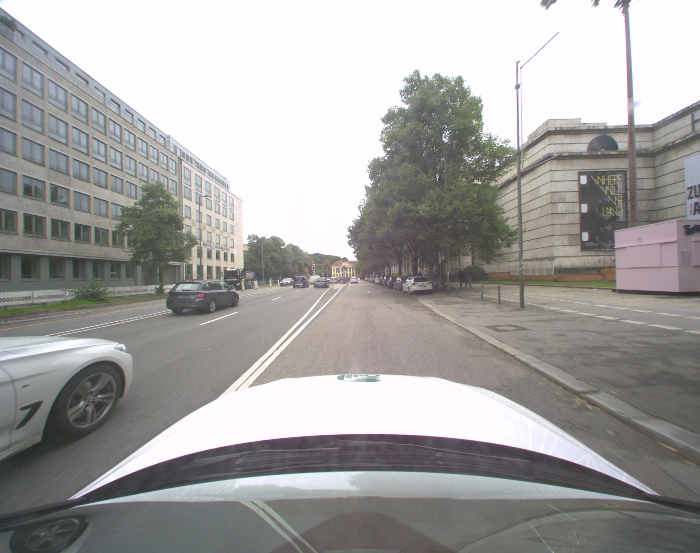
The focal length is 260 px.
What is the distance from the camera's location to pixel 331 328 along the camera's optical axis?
304 inches

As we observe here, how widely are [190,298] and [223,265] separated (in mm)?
46833

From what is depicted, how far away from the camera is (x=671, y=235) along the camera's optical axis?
432 inches

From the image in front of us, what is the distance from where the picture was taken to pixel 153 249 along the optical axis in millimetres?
27067

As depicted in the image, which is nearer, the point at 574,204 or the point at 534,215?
the point at 574,204

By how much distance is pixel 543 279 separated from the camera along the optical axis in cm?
2521

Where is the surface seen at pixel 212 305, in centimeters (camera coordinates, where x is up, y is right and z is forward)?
(-133, -624, 1151)

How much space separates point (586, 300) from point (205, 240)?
50.9 metres

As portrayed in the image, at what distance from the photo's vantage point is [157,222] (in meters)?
25.6

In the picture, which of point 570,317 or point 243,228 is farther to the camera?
point 243,228

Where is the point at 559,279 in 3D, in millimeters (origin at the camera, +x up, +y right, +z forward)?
(-438, 18165, 23242)

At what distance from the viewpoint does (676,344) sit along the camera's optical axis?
15.2 feet

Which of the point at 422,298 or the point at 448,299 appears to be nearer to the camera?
the point at 448,299

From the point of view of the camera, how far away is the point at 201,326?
828 centimetres

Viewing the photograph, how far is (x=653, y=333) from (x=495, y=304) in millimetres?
5688

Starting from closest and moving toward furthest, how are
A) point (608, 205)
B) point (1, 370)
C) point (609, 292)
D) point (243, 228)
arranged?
point (1, 370) → point (609, 292) → point (608, 205) → point (243, 228)

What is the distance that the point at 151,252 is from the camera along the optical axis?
26.7 meters

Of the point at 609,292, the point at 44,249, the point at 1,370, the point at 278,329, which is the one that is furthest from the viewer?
the point at 44,249

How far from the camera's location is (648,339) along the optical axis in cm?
507

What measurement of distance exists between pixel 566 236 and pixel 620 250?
632 inches

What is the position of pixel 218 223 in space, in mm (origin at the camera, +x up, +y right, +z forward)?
(9903, -26607, 51139)

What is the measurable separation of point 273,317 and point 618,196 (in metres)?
35.2

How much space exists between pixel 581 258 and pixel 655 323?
25384 mm
